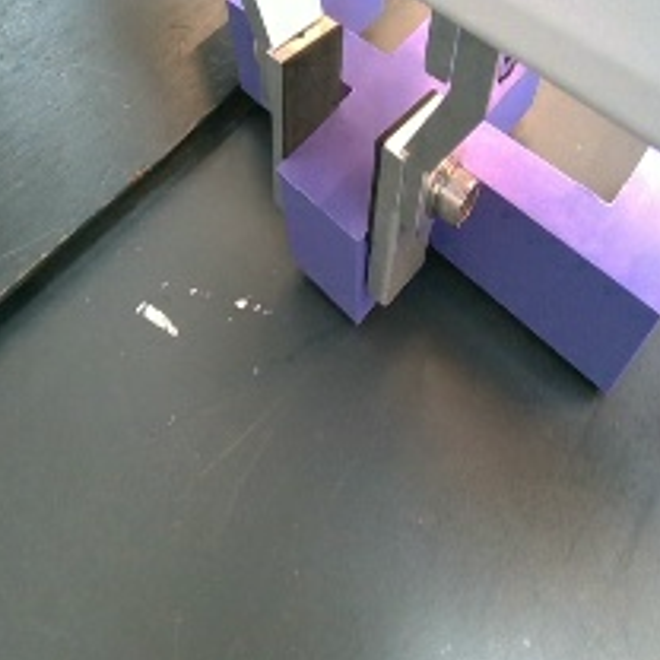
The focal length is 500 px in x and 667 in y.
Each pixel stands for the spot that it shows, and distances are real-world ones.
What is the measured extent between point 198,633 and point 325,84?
0.12m

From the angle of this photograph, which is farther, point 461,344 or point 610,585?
point 461,344

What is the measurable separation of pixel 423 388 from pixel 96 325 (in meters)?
0.11

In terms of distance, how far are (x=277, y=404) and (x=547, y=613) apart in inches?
3.13

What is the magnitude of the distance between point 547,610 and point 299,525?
62mm

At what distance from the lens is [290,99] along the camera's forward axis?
5.63 inches

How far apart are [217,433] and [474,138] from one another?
0.10 m

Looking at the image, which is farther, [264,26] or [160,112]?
[160,112]

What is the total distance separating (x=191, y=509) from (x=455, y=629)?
7.0 centimetres

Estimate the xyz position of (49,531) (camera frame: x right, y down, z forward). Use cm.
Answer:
(-7.6, 4.1, 13.1)

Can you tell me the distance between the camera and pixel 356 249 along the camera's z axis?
138 millimetres

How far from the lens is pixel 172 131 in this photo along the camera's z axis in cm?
18.6

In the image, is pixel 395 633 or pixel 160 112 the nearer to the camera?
pixel 395 633

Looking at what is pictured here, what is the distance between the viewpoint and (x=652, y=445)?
0.14m

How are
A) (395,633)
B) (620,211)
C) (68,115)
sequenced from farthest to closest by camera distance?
(68,115) → (620,211) → (395,633)

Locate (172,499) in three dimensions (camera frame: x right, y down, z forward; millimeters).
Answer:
(-43, 35, 134)

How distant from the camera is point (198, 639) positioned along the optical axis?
118mm

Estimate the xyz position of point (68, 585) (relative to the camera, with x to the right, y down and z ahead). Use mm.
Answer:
(-67, 49, 125)

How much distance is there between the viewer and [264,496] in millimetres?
134

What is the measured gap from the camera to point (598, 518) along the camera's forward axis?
0.13 metres

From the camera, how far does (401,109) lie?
15.8 centimetres

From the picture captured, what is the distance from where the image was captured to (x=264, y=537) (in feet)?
0.42

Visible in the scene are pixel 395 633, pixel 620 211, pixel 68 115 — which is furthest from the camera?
pixel 68 115
